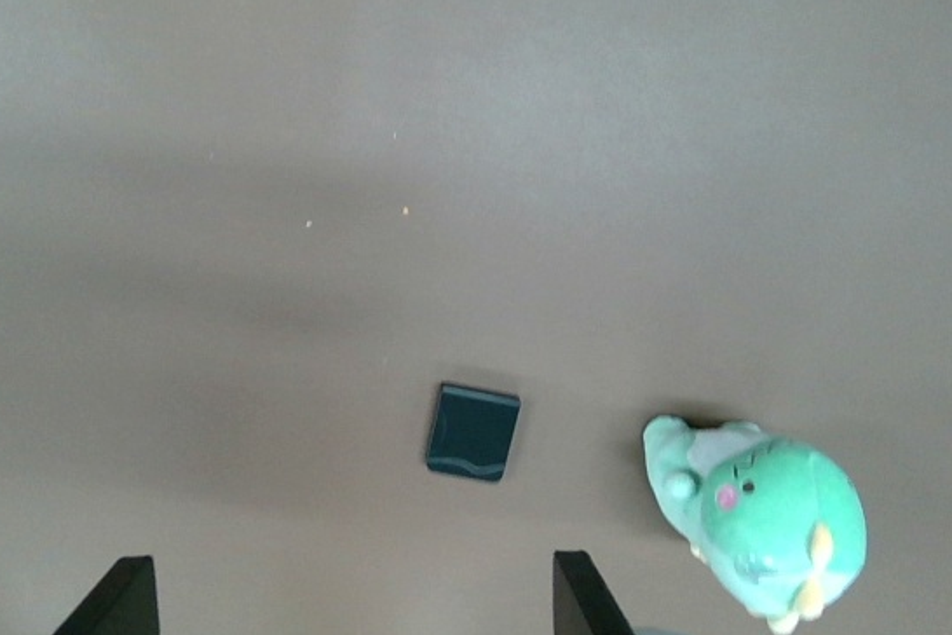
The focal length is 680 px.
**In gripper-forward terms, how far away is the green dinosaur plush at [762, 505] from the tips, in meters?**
0.273 m

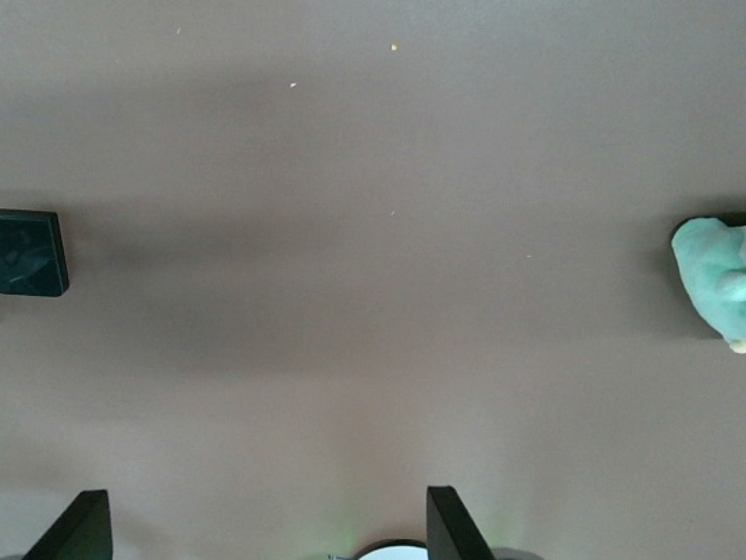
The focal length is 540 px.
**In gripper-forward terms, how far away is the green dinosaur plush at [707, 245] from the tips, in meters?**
0.266 m

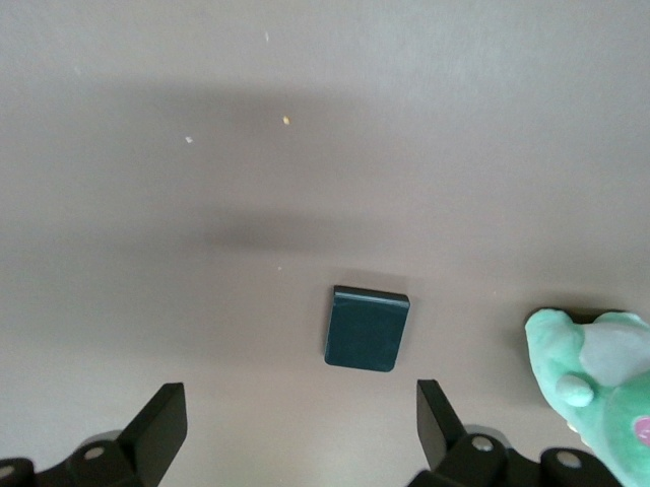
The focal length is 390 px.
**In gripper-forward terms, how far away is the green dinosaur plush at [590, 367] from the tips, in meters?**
0.128 m

